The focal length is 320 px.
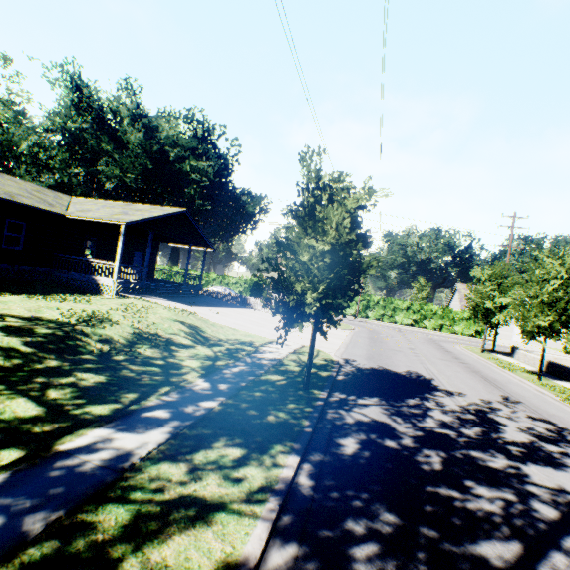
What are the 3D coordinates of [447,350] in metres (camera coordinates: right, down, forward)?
(12.28, 4.92, 23.94)

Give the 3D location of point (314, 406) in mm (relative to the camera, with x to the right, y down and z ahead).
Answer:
(732, 2989, 7854)

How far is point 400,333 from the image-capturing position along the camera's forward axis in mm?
31097

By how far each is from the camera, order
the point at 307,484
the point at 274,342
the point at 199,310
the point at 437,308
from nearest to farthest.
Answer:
the point at 307,484 → the point at 274,342 → the point at 199,310 → the point at 437,308

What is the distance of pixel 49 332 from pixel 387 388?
10.6 meters

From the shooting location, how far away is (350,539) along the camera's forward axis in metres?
3.89

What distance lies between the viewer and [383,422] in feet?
25.6

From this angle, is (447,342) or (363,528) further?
(447,342)

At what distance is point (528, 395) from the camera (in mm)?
13226

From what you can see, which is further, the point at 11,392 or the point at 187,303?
the point at 187,303

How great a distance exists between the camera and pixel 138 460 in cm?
461

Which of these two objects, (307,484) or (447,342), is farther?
(447,342)

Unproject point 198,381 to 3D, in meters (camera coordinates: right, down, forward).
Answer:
(-2.25, 2.52, 8.36)

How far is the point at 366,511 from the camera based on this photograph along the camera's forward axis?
444 cm

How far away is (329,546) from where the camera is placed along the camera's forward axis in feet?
12.2

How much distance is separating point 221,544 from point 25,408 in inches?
182

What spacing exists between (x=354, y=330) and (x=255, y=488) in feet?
78.0

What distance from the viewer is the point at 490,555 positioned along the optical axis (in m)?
3.96

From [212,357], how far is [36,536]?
26.9 feet

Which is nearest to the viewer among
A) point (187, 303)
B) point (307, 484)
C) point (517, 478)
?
point (307, 484)

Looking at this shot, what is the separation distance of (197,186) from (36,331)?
61.5m

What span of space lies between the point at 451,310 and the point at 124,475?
4335cm

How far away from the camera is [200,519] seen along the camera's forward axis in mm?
3690
